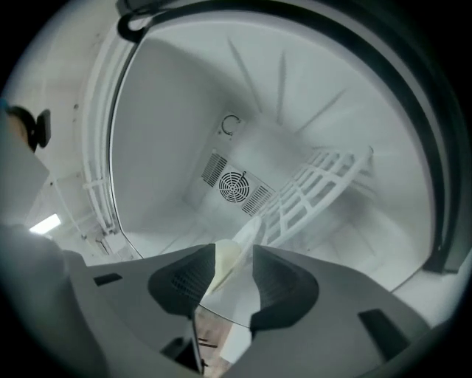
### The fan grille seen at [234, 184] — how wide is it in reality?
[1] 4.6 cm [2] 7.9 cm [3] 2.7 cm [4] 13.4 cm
[2]

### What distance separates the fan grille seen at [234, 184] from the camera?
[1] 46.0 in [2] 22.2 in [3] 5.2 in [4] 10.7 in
[4]

